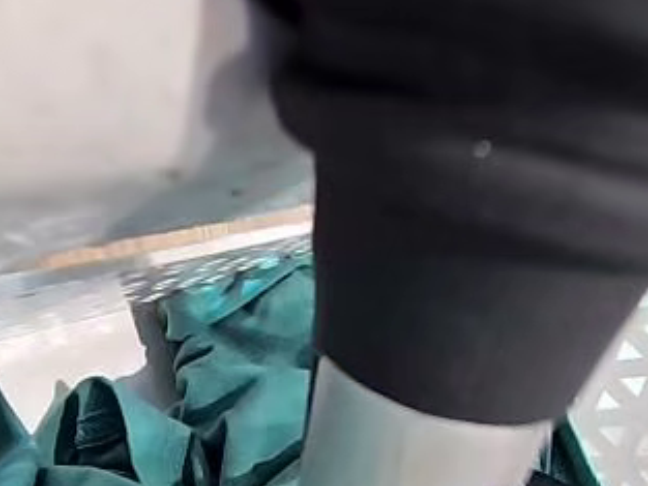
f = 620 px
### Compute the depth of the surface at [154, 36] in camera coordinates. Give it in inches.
1.9 inches

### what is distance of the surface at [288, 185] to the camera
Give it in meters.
0.085 meters

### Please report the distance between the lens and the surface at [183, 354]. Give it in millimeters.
217 millimeters

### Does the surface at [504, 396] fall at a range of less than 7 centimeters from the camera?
yep

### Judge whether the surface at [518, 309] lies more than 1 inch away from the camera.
yep

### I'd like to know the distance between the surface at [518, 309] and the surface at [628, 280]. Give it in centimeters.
1.2 centimeters

